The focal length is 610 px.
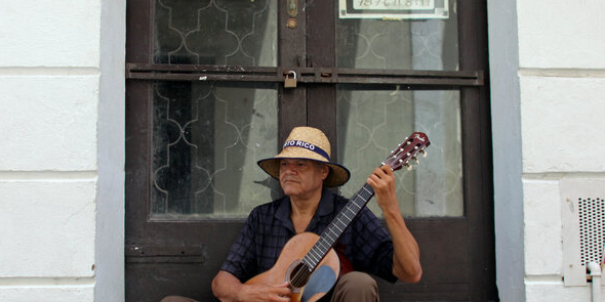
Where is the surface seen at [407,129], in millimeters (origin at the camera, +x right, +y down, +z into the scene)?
(583, -120, 3370)

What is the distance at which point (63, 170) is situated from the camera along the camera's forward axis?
283cm

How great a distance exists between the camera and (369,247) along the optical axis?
2817 mm

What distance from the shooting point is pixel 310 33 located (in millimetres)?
3353

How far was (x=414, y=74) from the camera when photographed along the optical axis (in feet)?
11.0

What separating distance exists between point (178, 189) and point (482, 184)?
65.0 inches

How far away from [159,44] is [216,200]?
2.98 feet

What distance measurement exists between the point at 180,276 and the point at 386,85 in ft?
4.98

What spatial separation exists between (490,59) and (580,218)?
0.95 meters

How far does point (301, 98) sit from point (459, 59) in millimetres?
916

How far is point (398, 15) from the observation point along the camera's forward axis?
3424 millimetres

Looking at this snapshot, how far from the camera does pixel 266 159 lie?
2954 mm

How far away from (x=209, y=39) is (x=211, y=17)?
0.12m

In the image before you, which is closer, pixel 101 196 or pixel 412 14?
pixel 101 196

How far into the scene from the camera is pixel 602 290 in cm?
291

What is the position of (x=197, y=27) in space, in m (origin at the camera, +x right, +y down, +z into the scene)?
(-0.58, -0.69, 3.35)

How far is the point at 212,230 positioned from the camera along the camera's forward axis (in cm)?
324

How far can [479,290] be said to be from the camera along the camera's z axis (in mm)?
3300

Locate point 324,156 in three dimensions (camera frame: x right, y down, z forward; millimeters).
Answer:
(106, 24, 2925)
